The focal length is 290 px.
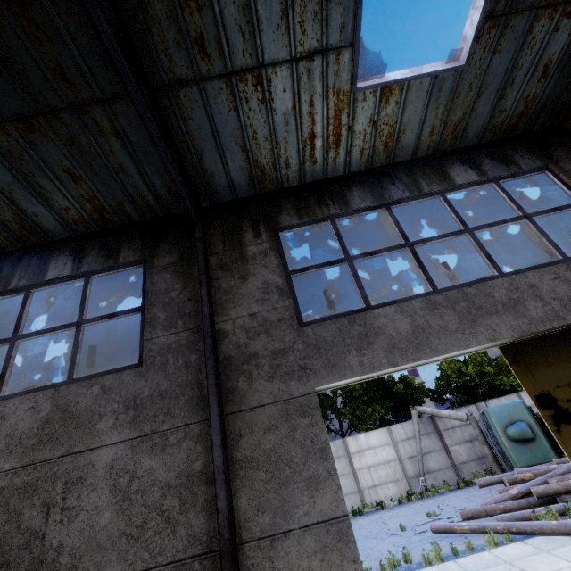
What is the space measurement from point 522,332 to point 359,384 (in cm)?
1973

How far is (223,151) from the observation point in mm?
5109

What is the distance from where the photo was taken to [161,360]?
427cm

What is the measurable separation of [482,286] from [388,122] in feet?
11.1

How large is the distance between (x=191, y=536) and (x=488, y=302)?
16.2ft

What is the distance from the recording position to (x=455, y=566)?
24.7ft

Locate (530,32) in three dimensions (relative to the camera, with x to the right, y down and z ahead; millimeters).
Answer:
(3991, -4122, 4652)

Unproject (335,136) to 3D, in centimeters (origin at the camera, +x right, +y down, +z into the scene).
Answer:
(94, -278, 532)

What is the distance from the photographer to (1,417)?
13.3ft

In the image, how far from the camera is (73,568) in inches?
124

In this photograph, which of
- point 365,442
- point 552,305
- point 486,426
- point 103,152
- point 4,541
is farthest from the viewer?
point 365,442

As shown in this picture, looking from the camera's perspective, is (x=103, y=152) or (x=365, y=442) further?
(x=365, y=442)

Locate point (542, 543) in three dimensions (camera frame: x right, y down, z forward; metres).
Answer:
(6.79, 6.82, 7.54)

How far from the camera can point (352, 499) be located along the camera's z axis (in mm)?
16656

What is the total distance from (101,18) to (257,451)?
5.07m

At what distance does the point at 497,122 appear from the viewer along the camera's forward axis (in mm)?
5805

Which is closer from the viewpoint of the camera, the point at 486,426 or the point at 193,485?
the point at 193,485

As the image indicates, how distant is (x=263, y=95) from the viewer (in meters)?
4.56

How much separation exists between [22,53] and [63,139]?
1076 mm

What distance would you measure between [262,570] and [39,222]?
259 inches

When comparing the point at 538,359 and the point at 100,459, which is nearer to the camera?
the point at 100,459

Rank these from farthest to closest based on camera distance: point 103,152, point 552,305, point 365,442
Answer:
1. point 365,442
2. point 103,152
3. point 552,305

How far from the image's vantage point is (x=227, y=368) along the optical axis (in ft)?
13.5
